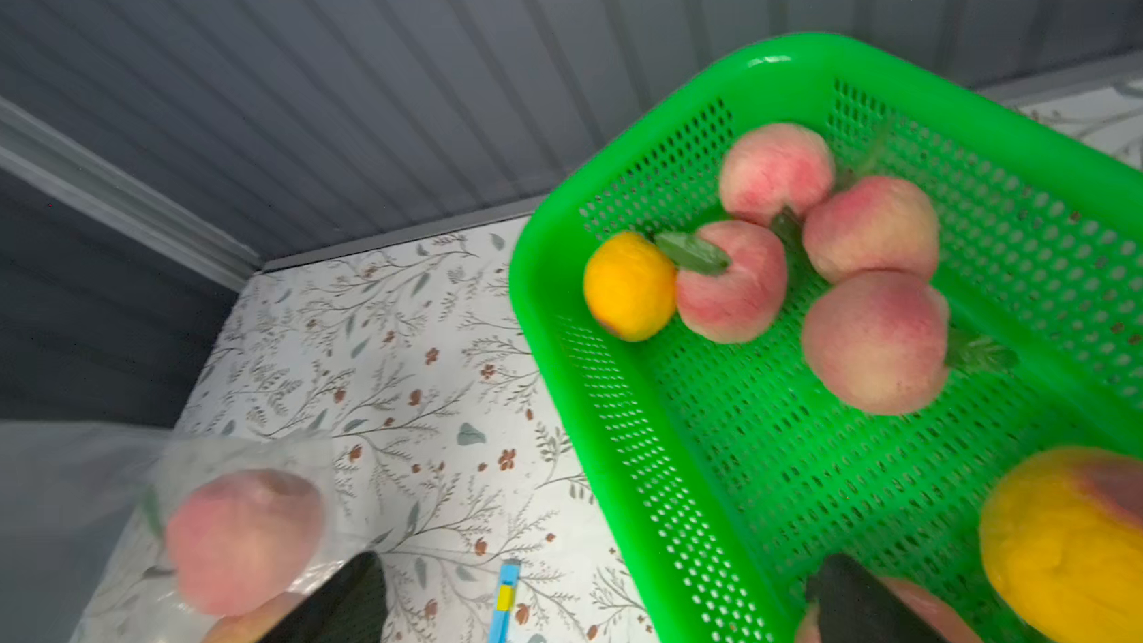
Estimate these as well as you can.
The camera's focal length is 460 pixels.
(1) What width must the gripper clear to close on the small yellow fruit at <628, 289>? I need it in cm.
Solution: 6.6 cm
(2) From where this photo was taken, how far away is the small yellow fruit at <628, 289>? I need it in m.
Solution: 0.298 m
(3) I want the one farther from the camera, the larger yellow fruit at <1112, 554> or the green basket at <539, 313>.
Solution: the green basket
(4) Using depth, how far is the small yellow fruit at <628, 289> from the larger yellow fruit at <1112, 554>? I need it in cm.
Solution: 23.4 cm
